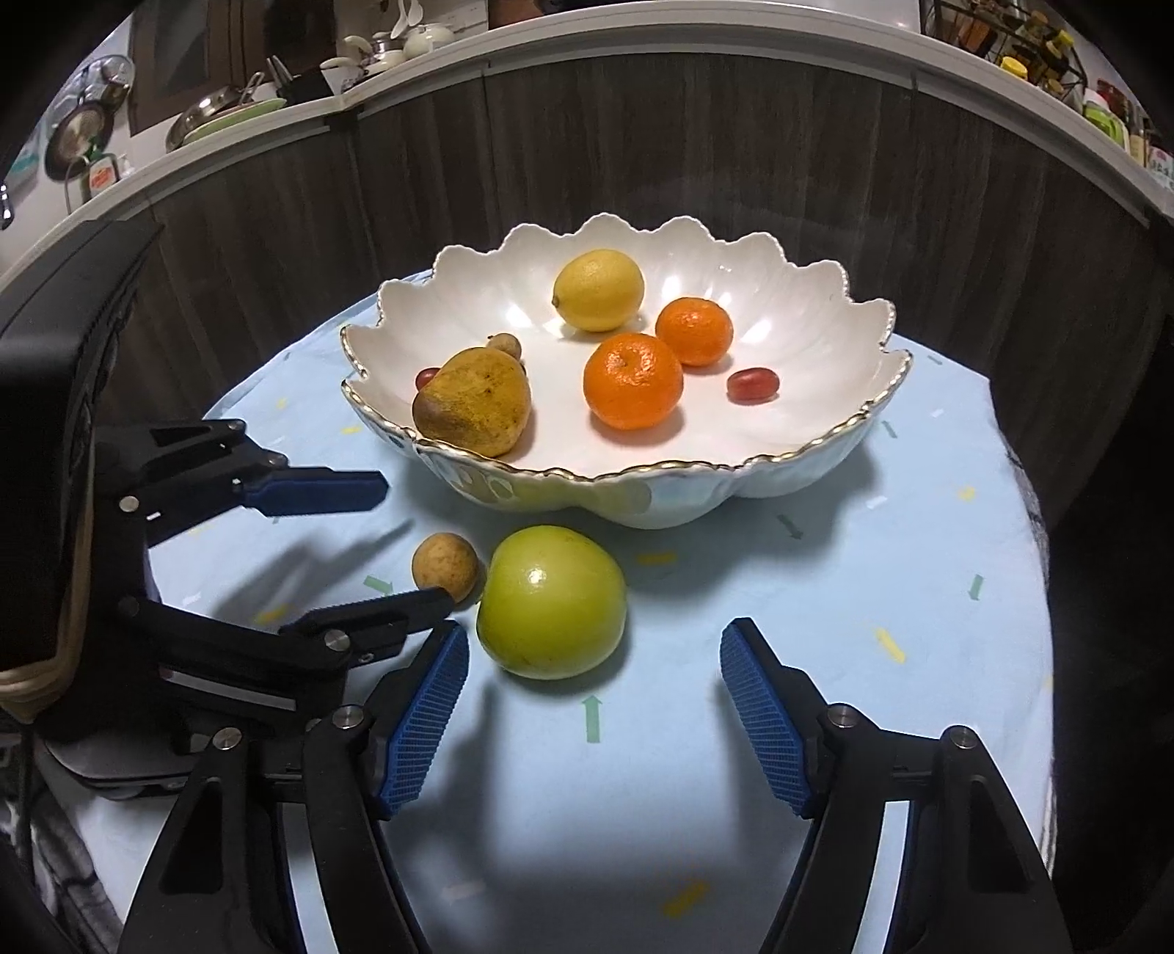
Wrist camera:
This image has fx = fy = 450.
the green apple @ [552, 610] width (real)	4.1 centimeters
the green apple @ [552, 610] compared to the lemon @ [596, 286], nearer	The green apple
